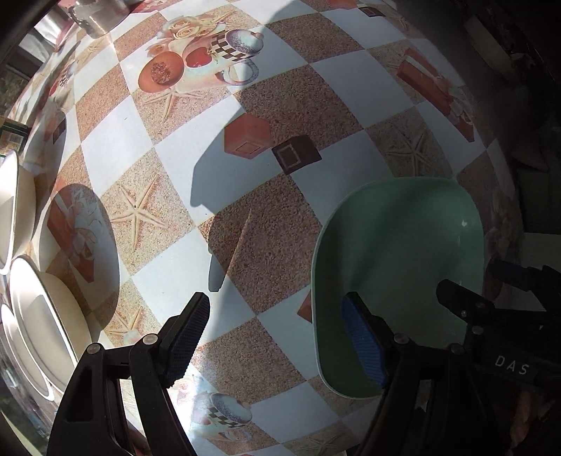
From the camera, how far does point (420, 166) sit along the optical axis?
98mm

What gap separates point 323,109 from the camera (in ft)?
0.311

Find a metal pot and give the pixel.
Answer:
(94, 17)

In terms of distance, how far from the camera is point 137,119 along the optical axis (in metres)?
0.089

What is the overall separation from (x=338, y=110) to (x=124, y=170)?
116 mm

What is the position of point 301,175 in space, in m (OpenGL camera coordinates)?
(0.011, 0.029, -0.097)

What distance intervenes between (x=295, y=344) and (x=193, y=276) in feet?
0.203

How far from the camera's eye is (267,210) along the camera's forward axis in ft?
0.322

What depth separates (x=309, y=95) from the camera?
0.307 ft

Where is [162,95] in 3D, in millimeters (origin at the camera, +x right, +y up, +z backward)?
(-63, 80, -89)

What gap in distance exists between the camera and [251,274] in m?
0.100

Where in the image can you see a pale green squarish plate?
(403, 260)

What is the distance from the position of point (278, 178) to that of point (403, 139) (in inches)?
2.92

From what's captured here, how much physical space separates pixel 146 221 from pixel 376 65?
6.20 inches

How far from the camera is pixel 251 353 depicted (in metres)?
0.103

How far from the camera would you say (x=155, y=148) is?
3.56 inches
